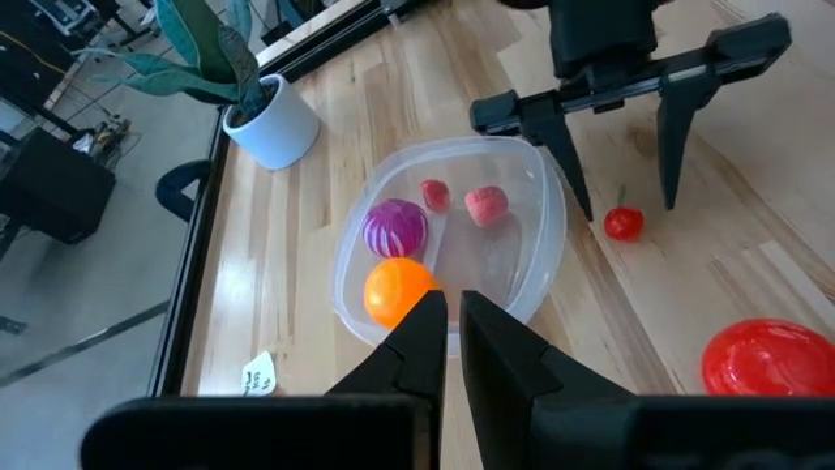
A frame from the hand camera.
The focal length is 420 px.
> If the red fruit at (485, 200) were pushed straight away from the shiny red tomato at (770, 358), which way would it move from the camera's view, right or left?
Left.
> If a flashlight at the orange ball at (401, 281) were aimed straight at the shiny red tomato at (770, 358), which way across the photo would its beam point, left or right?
Right.
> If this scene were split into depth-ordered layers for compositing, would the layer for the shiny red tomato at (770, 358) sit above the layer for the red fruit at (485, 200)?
Yes.
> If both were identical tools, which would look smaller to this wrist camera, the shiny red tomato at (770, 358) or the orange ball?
The orange ball.
